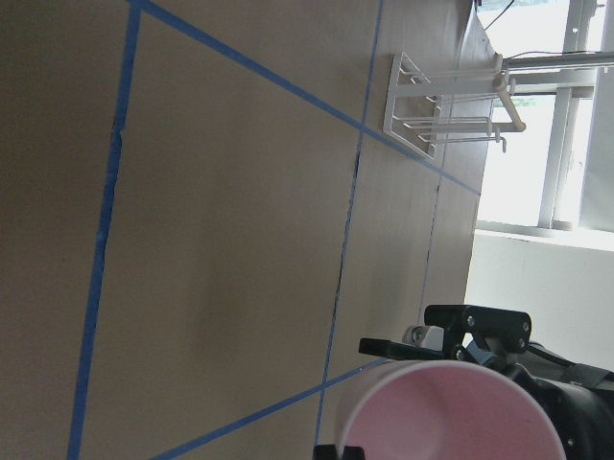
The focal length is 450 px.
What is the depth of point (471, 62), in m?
1.087
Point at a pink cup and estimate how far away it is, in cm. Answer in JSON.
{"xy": [404, 409], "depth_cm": 25.2}
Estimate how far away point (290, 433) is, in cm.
61.7
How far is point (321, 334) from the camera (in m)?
0.655
